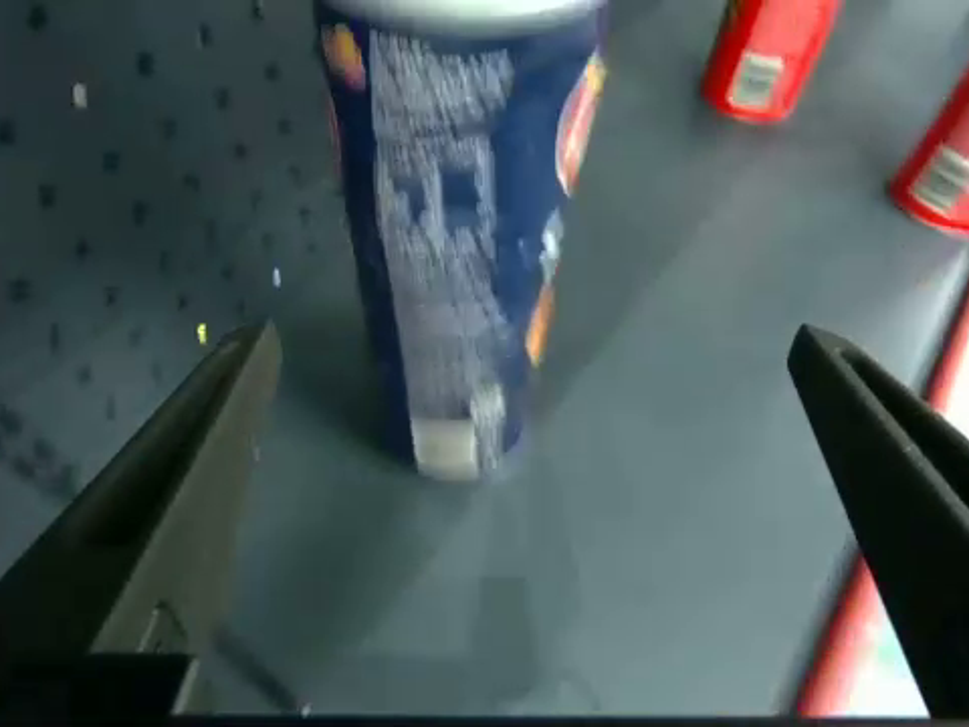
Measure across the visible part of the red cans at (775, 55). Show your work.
Physical span ≈ 6.3 cm
Opposite edges: (718, 36), (812, 68)
Span in the image = sqrt((812 - 718)^2 + (68 - 36)^2) = 99 px
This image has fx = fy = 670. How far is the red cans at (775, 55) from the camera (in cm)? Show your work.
Depth = focal length * physical span / span in the image = 670 * 6.3 / 99 = 42.6 cm
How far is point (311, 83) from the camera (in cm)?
30.1
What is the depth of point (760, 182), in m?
0.437
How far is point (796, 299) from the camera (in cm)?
37.2
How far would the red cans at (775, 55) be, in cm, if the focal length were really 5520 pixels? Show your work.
Depth = focal length * physical span / span in the image = 5520 * 6.3 / 99 = 351.3 cm
